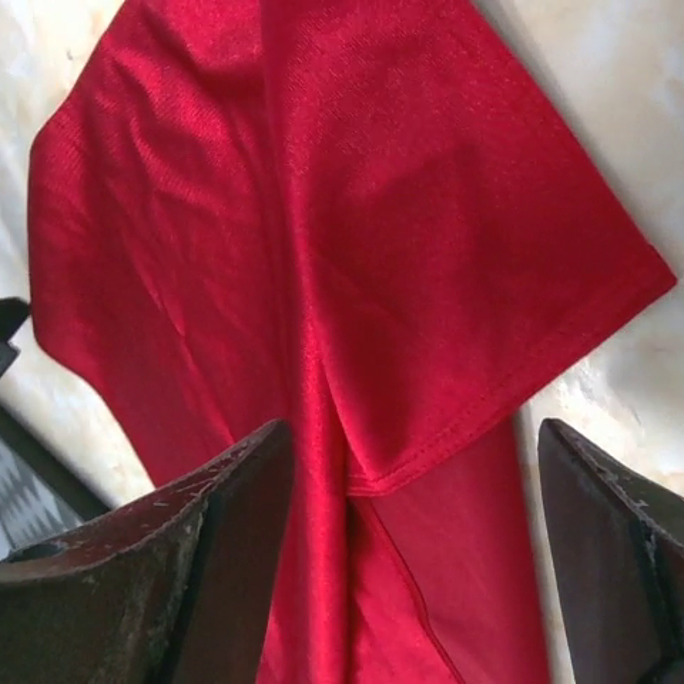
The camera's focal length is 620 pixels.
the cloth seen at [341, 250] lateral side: Left
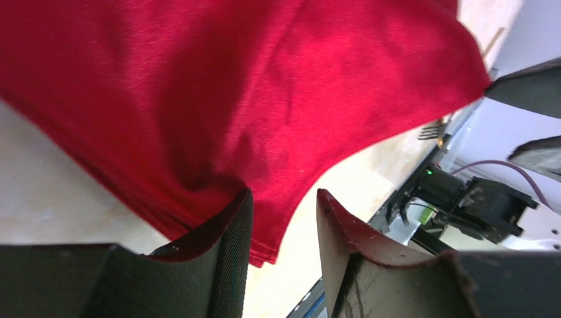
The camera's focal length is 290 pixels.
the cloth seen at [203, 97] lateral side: Left
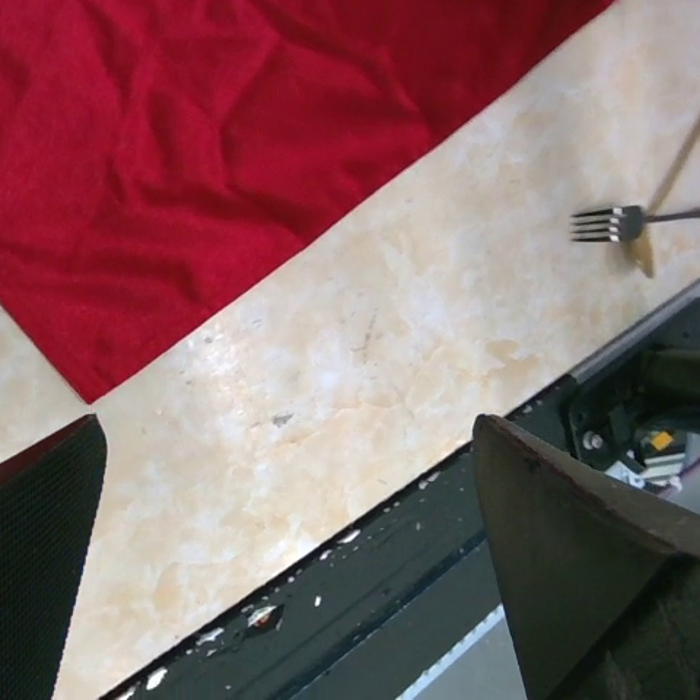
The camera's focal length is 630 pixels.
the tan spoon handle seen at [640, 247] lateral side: Right
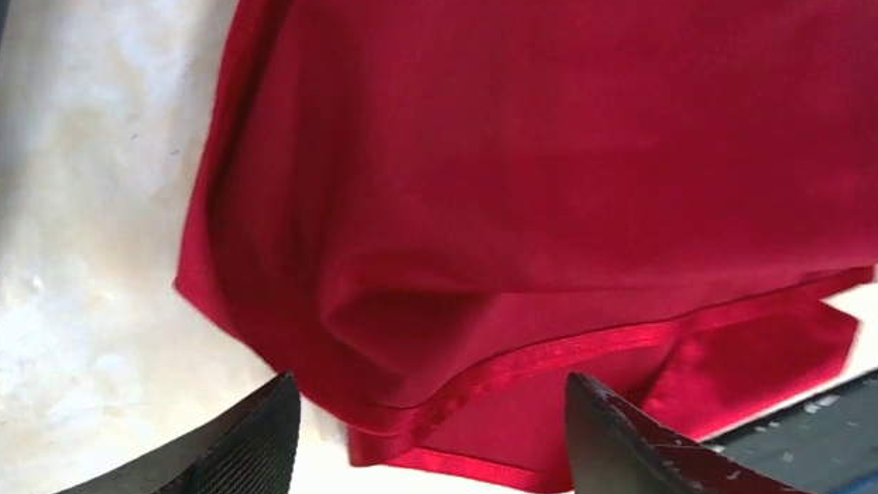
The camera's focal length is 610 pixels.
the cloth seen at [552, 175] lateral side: Right
